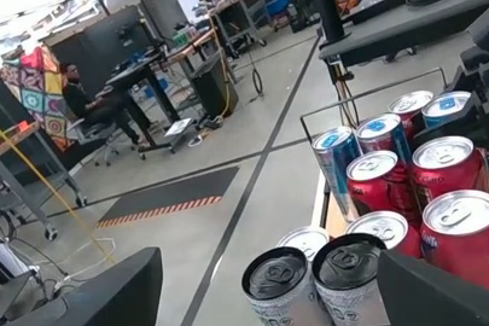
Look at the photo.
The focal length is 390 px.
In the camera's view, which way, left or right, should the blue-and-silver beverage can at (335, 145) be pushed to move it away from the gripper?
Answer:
Right.
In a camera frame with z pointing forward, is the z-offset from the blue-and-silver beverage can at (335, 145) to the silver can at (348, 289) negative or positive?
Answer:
Negative.
